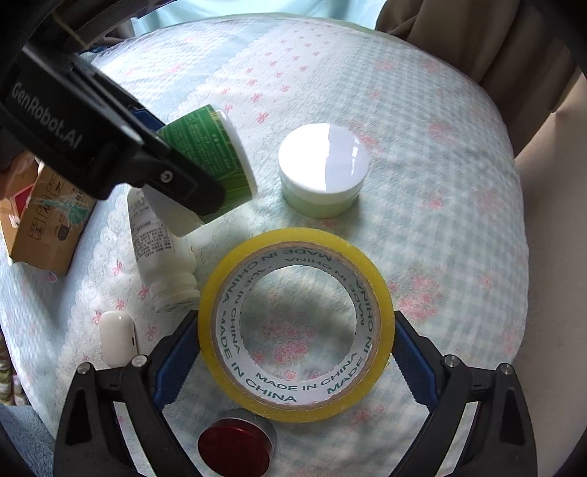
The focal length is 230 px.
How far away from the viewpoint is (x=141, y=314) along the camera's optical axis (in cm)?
16.5

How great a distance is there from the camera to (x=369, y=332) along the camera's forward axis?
0.333 feet

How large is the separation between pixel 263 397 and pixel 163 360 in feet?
0.165

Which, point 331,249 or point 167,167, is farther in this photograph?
point 331,249

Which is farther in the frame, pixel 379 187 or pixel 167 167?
pixel 379 187

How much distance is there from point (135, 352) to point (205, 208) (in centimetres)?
15.7

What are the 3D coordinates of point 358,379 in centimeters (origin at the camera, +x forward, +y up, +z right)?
(9.2, -6.1, 3.1)

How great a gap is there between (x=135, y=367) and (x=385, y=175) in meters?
0.226

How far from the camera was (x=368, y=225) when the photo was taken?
0.580ft

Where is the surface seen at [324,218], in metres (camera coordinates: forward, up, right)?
(0.177, 0.027, 0.024)

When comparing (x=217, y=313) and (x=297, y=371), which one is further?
(x=297, y=371)

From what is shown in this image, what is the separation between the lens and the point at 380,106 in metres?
0.214

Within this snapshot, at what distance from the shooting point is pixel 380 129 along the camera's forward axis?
0.204m

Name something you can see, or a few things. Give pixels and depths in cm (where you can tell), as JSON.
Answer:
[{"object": "white lid", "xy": [323, 172], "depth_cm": 14.8}, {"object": "yellow tape roll", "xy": [297, 400], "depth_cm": 9.3}, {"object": "cardboard box", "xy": [44, 227]}, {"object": "white earbud case", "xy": [117, 337], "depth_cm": 14.5}, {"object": "white bottle", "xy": [157, 242], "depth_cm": 13.7}, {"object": "bow-print cloth", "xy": [440, 183], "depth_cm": 18.6}]

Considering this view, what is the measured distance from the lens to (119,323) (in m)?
0.151

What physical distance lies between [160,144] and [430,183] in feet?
0.727

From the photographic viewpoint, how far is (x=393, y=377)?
14.5 centimetres

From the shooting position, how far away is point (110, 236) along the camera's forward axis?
18.5 centimetres
